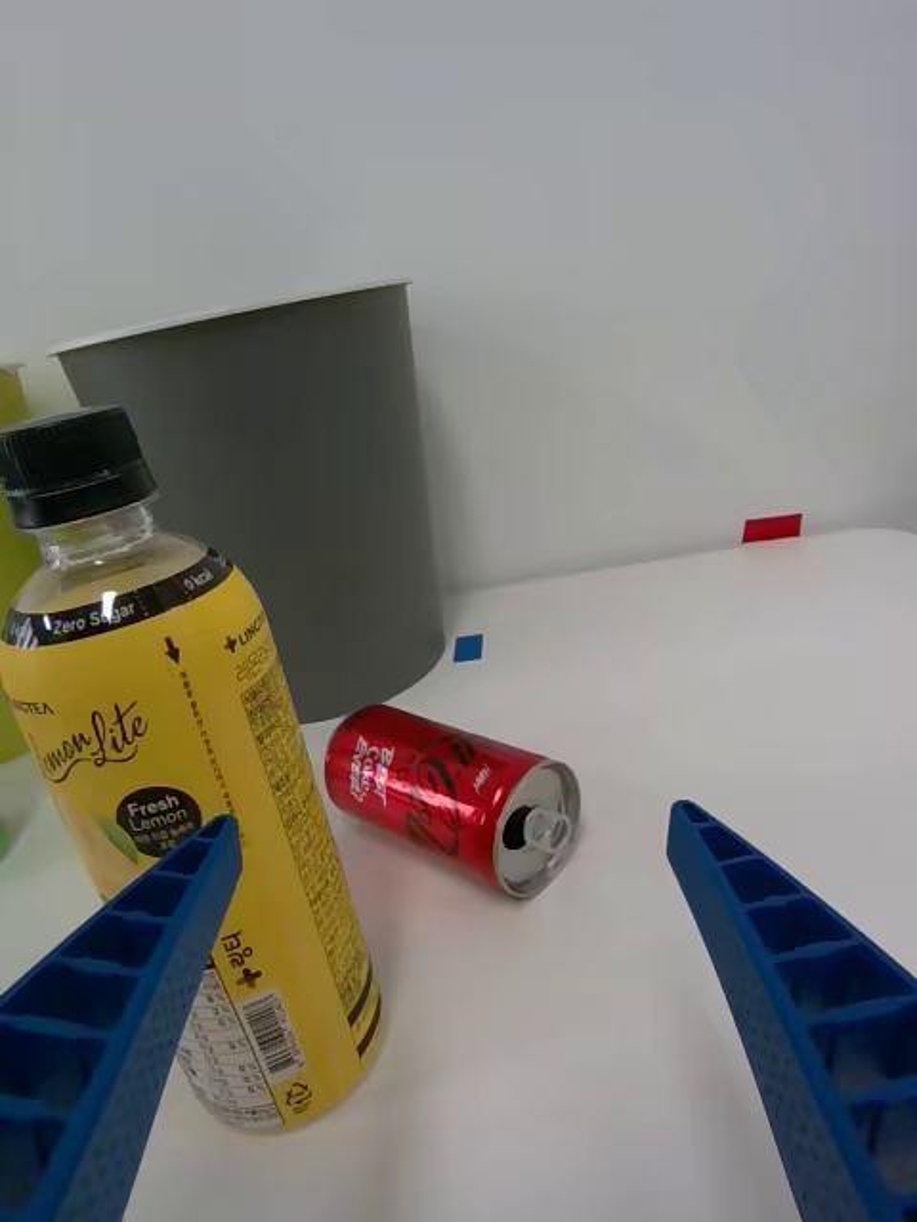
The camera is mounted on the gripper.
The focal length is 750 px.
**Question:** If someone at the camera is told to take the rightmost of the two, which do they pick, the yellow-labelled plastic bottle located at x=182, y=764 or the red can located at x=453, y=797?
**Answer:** the red can

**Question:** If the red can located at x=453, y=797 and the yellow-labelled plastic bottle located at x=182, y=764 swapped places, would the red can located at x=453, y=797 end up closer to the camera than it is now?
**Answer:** yes

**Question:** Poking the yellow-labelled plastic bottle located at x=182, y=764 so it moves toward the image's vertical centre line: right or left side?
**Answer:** left

